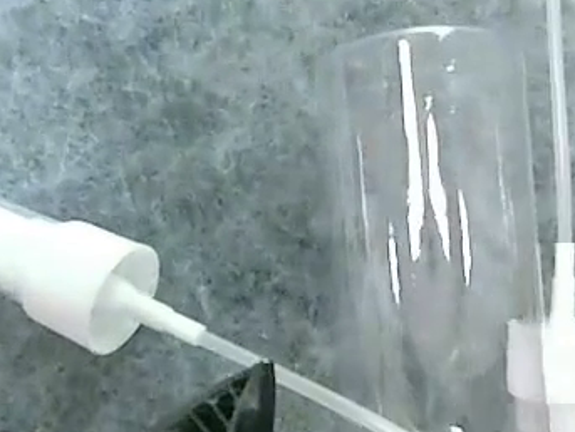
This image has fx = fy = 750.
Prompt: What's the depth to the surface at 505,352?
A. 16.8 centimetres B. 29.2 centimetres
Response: A. 16.8 centimetres

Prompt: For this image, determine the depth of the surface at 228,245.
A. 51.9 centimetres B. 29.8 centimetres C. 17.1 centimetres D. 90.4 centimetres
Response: C. 17.1 centimetres

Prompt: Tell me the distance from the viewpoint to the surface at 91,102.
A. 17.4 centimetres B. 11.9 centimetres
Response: A. 17.4 centimetres

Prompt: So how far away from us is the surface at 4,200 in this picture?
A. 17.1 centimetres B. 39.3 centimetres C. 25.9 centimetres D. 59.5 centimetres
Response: A. 17.1 centimetres

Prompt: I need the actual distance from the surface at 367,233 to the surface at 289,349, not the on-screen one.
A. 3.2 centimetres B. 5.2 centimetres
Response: A. 3.2 centimetres

